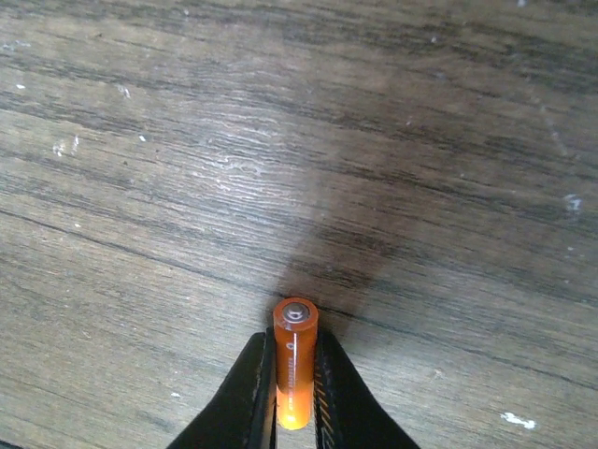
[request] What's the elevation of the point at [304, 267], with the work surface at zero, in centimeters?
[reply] 0.0
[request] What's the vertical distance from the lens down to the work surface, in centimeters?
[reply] 6.2
